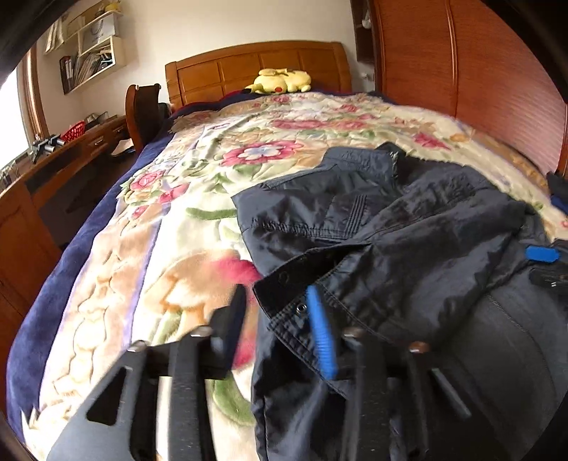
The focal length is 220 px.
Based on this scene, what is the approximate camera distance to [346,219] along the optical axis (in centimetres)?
22.7

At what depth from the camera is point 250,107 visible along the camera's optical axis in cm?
110.1

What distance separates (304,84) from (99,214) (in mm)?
1394

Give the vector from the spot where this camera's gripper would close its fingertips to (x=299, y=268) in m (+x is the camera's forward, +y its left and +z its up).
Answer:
(0.038, -0.016, 0.011)

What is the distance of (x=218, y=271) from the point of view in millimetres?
234

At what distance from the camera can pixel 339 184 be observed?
312 mm

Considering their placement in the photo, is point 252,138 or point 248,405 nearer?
point 248,405

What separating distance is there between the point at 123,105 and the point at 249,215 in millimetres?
1901

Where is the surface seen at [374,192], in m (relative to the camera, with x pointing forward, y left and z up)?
(0.289, -0.138, 0.065)

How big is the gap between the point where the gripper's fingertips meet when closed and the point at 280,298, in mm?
28

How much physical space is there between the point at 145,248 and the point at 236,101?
1.246 metres

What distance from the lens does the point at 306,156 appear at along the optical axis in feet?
1.499

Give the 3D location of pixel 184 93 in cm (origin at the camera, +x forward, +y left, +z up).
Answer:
(123.9, 68.7, 105.9)

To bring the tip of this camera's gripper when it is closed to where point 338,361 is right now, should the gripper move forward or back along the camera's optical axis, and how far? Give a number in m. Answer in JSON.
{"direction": "back", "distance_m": 0.065}

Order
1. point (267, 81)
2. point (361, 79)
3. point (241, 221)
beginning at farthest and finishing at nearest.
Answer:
point (361, 79), point (267, 81), point (241, 221)

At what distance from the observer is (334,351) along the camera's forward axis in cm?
6.9

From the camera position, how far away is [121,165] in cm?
91.3

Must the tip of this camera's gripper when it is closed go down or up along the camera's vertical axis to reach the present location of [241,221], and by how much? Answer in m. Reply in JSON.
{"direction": "up", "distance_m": 0.053}

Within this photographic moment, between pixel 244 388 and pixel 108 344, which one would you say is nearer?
pixel 244 388

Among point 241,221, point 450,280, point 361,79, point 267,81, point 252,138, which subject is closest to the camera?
point 450,280

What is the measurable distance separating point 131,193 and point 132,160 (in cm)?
65.5

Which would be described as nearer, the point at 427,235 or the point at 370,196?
the point at 427,235

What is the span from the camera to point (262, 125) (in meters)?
0.756

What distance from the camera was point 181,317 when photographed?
0.192m

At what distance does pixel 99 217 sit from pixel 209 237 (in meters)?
0.350

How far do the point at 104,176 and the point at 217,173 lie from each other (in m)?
0.973

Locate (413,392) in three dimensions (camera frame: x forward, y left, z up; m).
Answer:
(0.044, -0.041, -0.047)
